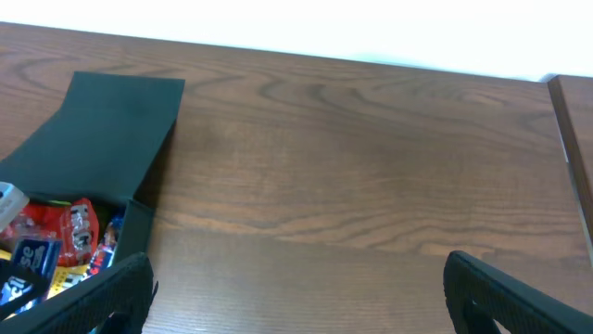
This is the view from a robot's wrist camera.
Operator: How far is the blue Oreo packet from where the fingertips are? No need to be exact.
Robot: 36 cm
